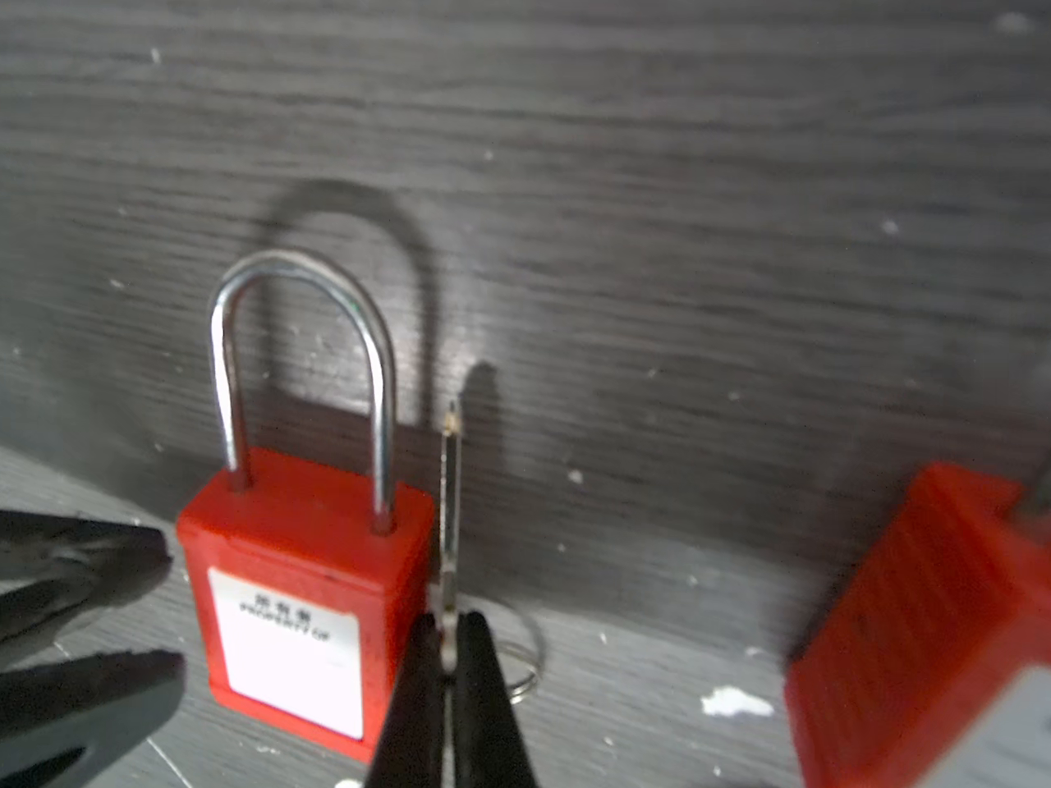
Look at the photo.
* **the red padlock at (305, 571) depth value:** 8.4 cm
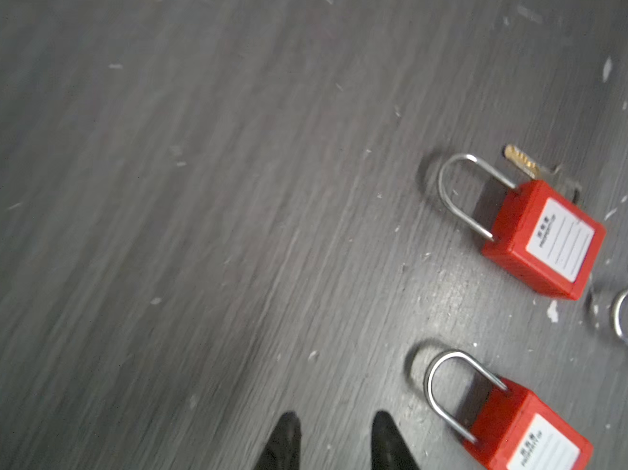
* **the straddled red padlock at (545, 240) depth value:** 15.1 cm
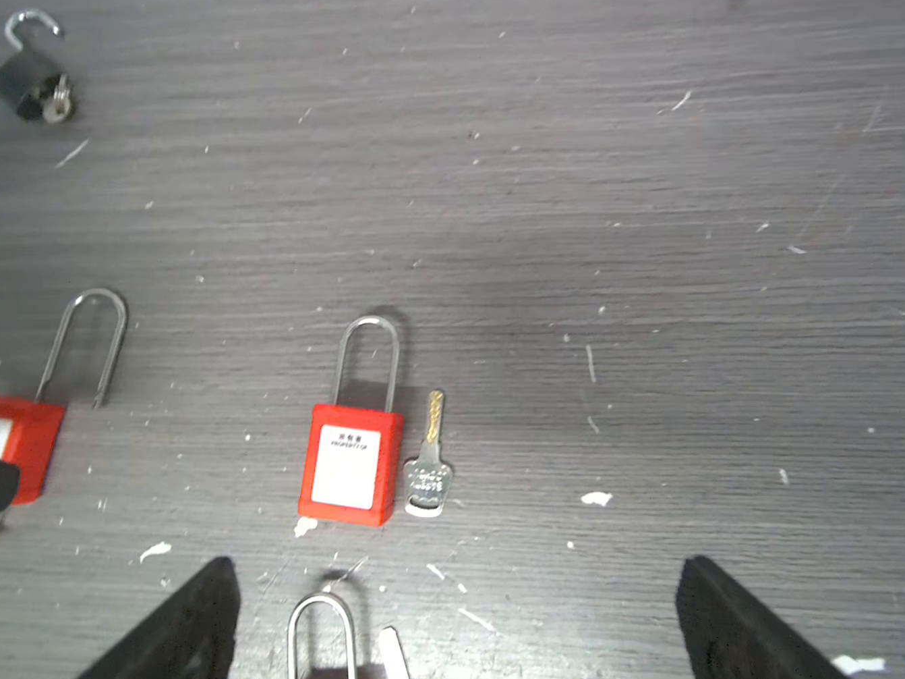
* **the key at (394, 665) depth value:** 20.2 cm
